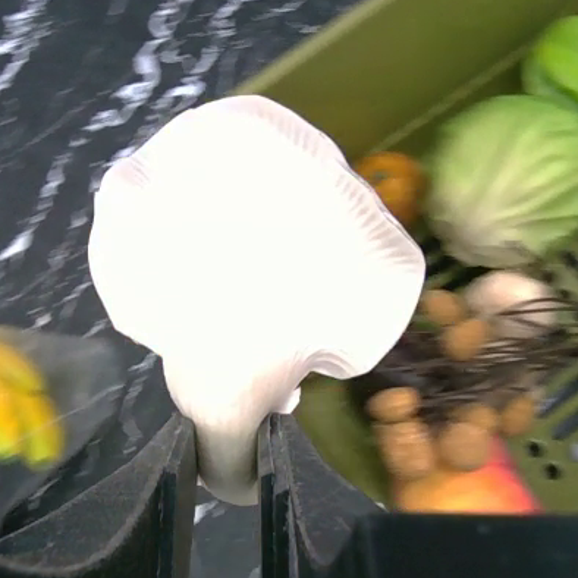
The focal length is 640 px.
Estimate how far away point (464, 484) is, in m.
0.294
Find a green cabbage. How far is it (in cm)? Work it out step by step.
Location: (521, 167)
Opposite edges: (520, 96), (520, 264)
Size in pixels = 264 - 96 = 168 px
Real size ~ 9.1 cm
Distance from the camera = focal length * real size / size in pixels = 640 * 9.1 / 168 = 34.7 cm
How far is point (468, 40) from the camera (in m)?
0.362
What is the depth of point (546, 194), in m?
0.333
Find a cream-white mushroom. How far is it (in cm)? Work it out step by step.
Location: (253, 255)
Opposite edges: (139, 150), (316, 371)
Size in pixels = sqrt((316 - 139)**2 + (371 - 150)**2) = 283 px
Real size ~ 6.4 cm
Distance from the camera = focal length * real size / size in pixels = 640 * 6.4 / 283 = 14.5 cm
